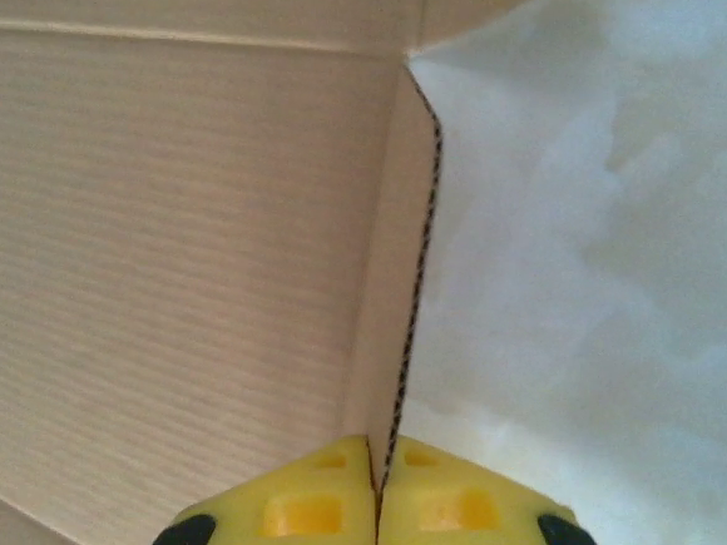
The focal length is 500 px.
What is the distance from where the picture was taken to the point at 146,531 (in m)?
0.144

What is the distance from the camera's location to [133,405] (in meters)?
0.141

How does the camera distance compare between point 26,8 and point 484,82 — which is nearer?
point 484,82

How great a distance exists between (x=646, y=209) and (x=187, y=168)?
0.105m

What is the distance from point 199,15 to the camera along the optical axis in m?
0.120

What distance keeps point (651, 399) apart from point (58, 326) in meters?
0.158

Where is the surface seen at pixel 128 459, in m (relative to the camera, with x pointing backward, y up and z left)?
(-0.143, -0.055, 0.069)

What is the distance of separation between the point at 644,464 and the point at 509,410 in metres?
0.027

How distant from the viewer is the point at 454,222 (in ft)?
0.337

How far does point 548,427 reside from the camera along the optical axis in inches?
3.92

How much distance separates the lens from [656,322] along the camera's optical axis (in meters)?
0.091

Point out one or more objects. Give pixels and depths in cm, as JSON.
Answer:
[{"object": "pale marbled tabletop", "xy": [594, 218], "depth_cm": 9.3}]

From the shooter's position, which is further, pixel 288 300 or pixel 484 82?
pixel 288 300

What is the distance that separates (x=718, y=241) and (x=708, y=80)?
28mm

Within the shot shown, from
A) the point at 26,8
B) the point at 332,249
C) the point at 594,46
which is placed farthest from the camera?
the point at 26,8

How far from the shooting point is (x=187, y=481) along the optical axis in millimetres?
136

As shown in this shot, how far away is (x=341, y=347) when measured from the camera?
11.5 cm

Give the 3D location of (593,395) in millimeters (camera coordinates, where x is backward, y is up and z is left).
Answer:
(-96, -24, -45)
